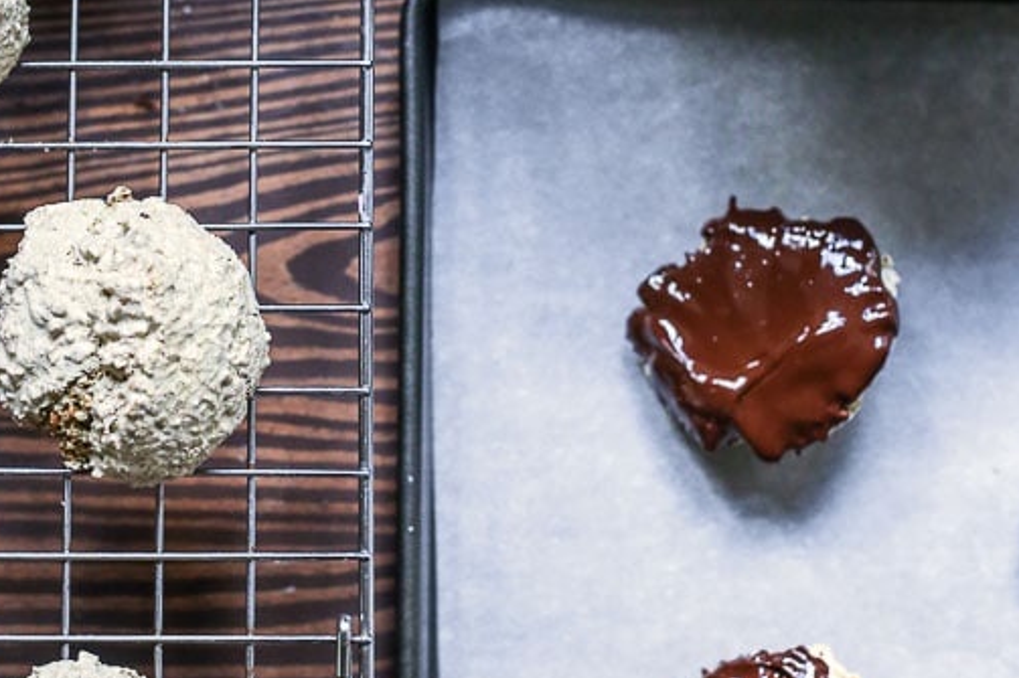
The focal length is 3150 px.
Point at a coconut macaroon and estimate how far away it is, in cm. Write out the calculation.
Location: (126, 336)
Edge pixels: (55, 203), (195, 468)
Span in the image = √((195 − 55)² + (468 − 203)²) = 300 px
Real span ≈ 5.2 cm
Depth = focal length × real span ÷ span in the image = 3150 × 5.2 ÷ 300 = 54.6 cm
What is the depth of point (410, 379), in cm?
58.0
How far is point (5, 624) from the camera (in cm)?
58.9
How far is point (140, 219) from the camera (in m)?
0.548
